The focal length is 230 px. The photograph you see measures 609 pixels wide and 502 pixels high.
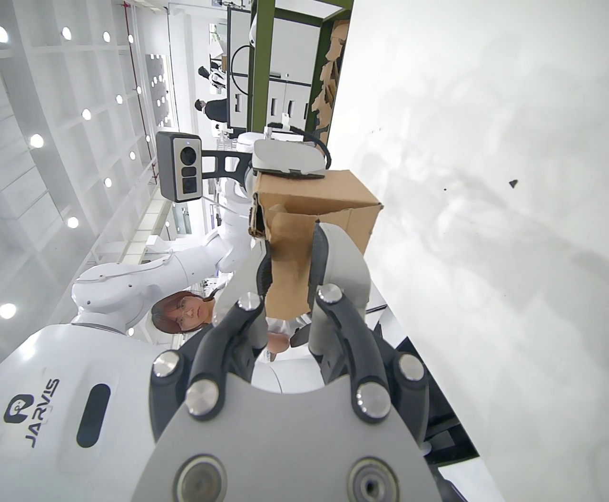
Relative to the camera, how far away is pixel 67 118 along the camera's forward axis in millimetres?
3611

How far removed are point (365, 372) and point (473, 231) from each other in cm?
26.8

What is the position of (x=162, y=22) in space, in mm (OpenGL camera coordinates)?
(-3100, 5019, -4840)

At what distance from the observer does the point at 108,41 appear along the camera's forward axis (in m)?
4.31

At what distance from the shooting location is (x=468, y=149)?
246 millimetres

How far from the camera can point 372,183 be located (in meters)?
0.43

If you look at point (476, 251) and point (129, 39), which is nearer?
point (476, 251)

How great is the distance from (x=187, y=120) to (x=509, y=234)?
717.7 cm

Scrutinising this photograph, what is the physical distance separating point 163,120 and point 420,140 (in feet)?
24.63

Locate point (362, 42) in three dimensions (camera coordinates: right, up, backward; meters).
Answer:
(0.131, 0.389, -0.425)

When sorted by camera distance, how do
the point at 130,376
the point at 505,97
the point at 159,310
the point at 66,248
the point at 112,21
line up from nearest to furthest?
the point at 505,97 → the point at 130,376 → the point at 159,310 → the point at 66,248 → the point at 112,21

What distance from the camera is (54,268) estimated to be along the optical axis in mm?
3444

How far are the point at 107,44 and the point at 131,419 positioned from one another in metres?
6.96

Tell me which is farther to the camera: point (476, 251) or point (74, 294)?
point (74, 294)

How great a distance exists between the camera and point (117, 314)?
0.42m

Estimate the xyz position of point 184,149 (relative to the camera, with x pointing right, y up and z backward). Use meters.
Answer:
(-0.109, 0.087, -0.218)

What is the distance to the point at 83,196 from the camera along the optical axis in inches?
156.30

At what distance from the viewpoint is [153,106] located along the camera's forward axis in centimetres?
579.8

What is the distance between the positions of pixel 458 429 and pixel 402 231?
2.005 feet

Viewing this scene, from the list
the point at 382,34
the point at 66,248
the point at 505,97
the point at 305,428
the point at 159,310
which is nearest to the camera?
the point at 305,428

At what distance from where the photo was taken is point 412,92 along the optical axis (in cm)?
31.9

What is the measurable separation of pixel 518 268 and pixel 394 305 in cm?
21.3

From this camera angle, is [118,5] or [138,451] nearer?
[138,451]
